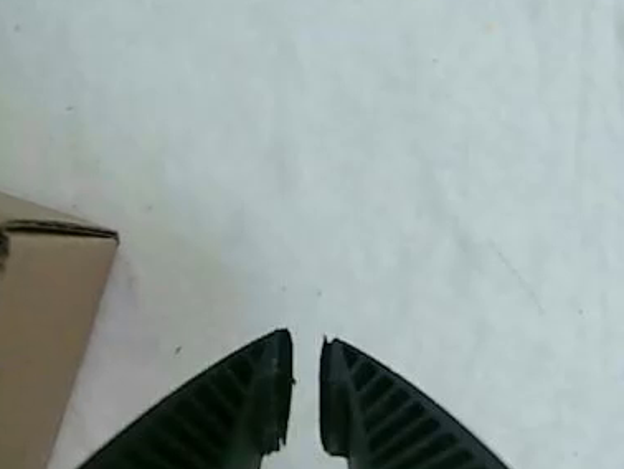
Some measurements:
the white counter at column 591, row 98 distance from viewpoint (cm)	16.3
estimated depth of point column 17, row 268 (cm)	11.8
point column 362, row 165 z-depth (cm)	16.6
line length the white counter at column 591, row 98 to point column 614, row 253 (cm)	3.4
